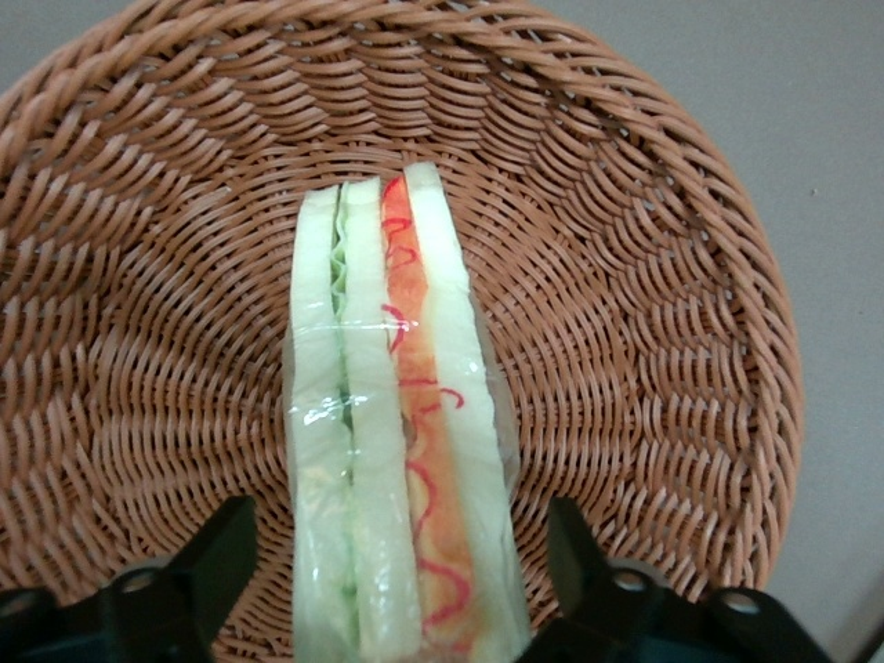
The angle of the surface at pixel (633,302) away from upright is 30 deg.
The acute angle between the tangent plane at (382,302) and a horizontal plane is 42 deg.
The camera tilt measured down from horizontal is 82 deg.
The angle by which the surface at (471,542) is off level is 31 deg.
